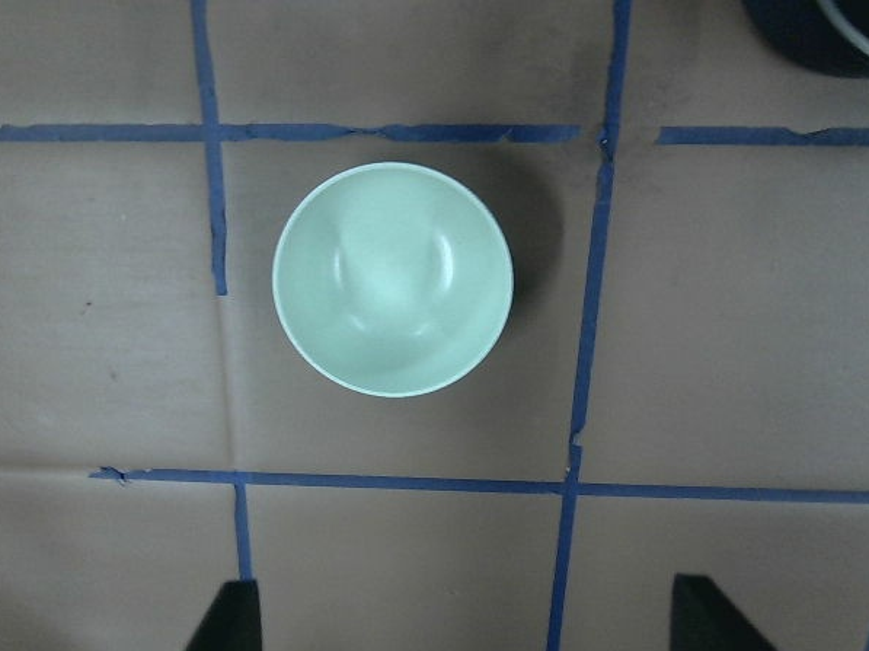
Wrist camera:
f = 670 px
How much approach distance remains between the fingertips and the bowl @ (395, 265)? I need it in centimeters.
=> 27 centimeters
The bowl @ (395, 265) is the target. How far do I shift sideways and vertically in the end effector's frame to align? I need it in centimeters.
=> left 2 centimeters; up 9 centimeters
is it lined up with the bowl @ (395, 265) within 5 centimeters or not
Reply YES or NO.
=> NO
